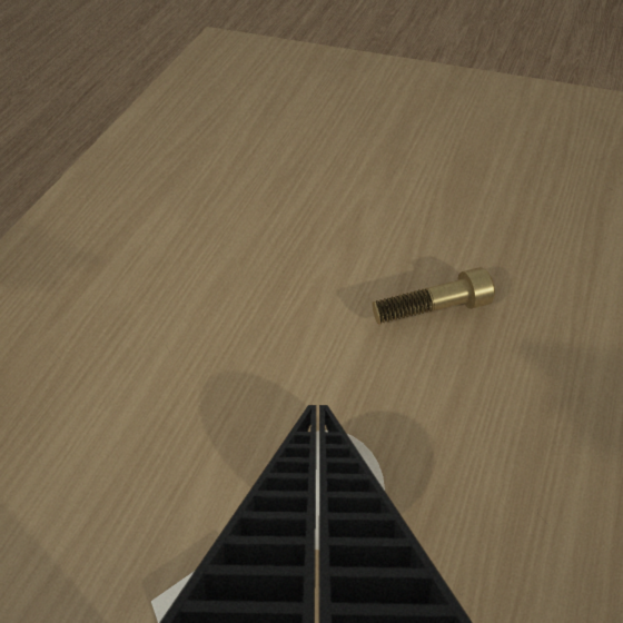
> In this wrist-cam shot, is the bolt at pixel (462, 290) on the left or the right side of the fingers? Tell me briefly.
The bolt at pixel (462, 290)? right.
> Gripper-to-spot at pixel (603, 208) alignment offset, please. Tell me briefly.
Just 0.258 metres right and 0.056 metres up.
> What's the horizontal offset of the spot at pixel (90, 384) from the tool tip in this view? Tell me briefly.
Estimate: 0.191 metres left.
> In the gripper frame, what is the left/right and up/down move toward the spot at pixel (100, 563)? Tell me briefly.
0.147 metres left and 0.167 metres down in the gripper's frame.
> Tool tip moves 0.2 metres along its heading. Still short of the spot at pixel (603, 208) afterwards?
yep
